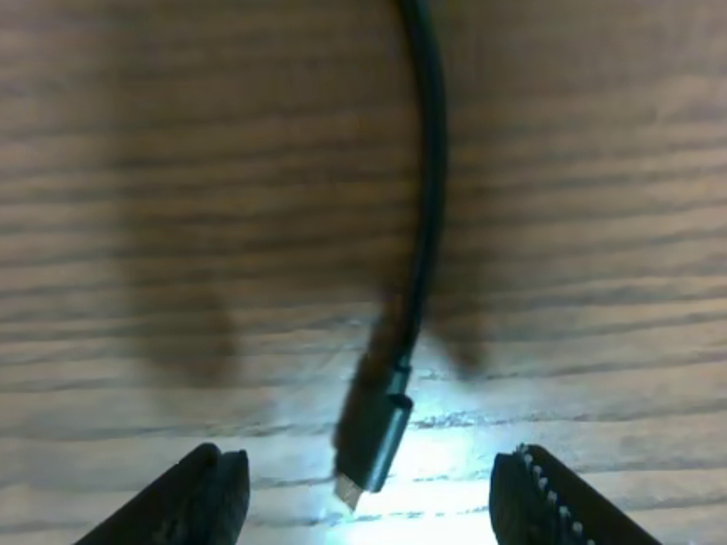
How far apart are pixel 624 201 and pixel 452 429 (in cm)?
5.8

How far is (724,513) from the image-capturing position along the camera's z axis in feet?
0.41

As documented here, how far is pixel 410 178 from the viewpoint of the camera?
10.4cm

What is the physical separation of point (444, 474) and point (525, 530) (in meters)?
0.03

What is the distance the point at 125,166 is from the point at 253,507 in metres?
0.07

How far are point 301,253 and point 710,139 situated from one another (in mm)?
82

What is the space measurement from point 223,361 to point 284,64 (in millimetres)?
58

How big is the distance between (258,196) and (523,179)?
0.05 m

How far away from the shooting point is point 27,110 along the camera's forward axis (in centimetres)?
9.9

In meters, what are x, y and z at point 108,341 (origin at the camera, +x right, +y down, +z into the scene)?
(-0.051, 0.014, 0.109)

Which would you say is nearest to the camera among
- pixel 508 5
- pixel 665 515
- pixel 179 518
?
pixel 179 518

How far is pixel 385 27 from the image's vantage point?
0.10 meters

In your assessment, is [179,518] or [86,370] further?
[86,370]

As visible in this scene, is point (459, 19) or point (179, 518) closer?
point (179, 518)

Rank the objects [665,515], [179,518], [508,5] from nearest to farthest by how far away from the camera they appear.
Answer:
1. [179,518]
2. [508,5]
3. [665,515]

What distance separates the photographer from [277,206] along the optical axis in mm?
105

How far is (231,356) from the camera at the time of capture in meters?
0.11

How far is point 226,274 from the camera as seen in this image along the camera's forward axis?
107 millimetres

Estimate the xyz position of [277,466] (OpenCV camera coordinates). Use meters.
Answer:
(-0.018, 0.041, 0.116)

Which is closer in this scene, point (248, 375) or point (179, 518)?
point (179, 518)

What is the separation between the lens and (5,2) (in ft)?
0.31

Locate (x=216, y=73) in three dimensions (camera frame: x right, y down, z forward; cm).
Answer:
(-2.6, -3.6, 9.9)

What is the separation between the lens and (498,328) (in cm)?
11.1
